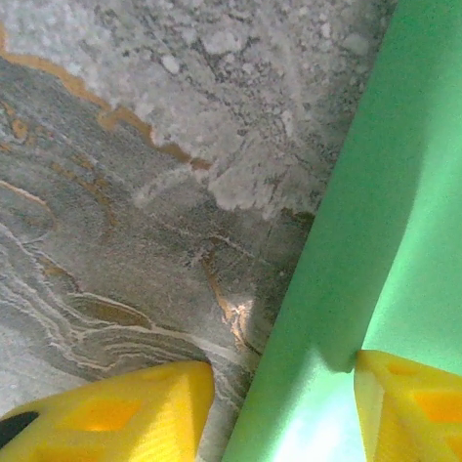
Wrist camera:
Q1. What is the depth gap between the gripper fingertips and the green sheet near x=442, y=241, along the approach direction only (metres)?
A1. Approx. 0.007 metres.

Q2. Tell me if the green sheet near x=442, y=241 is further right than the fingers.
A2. yes

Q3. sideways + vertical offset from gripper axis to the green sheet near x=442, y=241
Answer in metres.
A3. 0.037 metres right; 0.032 metres up.

